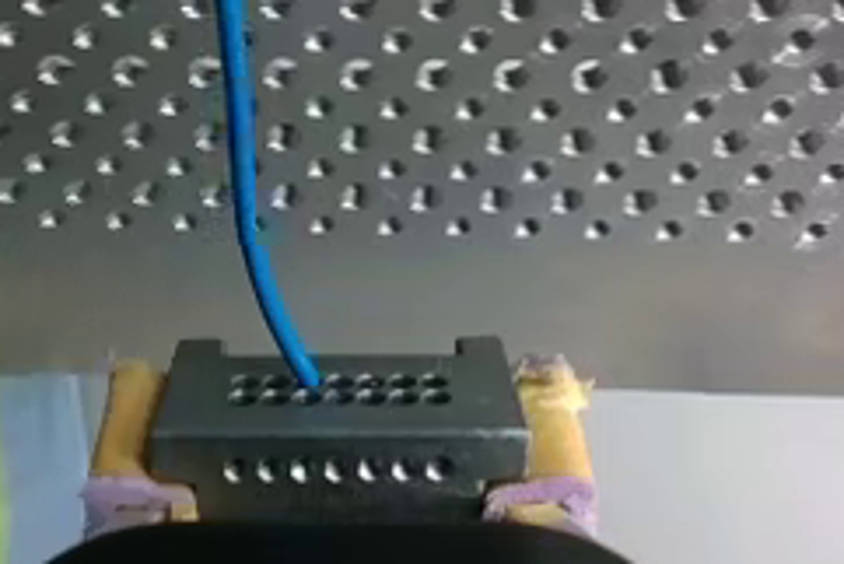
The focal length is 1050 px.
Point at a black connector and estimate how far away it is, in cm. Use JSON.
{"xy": [337, 436], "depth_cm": 11.0}
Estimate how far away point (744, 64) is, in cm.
26.9
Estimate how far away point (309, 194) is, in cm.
30.0
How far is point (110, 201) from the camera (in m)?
0.305
